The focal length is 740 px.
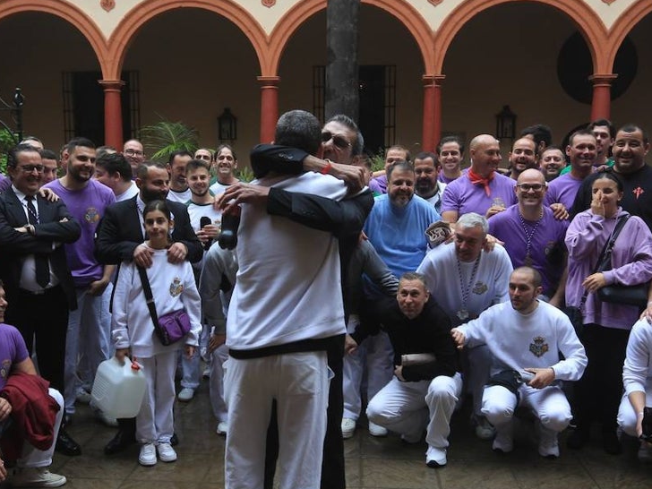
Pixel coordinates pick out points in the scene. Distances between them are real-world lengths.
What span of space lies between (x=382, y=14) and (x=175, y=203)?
467 inches

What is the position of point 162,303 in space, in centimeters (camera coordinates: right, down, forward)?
(-99, 36, 444)

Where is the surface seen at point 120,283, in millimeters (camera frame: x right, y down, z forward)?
(-1259, 238, 4471)

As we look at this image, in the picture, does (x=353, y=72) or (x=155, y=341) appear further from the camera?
(x=353, y=72)

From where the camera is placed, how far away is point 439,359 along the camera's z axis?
4.62 meters

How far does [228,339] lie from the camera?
2853 millimetres

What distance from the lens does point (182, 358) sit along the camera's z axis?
5.83 meters

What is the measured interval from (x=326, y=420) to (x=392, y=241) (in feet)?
7.71

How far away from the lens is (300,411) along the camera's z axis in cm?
277

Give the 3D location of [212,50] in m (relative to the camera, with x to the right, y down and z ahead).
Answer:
(-2.45, -4.15, 16.06)

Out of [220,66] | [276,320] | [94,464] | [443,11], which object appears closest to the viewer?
[276,320]

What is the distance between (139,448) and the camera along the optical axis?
182 inches

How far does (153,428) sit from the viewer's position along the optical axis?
4.44 metres

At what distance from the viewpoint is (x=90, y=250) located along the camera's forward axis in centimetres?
509

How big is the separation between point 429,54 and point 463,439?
993 centimetres

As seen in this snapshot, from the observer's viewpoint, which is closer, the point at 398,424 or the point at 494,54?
the point at 398,424

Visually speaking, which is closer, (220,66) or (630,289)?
(630,289)

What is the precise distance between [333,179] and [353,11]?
4809mm

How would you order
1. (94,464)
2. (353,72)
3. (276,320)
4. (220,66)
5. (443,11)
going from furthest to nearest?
(220,66) → (443,11) → (353,72) → (94,464) → (276,320)

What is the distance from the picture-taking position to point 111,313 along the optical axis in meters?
4.93

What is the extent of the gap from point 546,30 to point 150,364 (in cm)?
1339

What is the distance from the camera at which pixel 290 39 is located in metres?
15.9

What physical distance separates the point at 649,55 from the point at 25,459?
48.9 ft
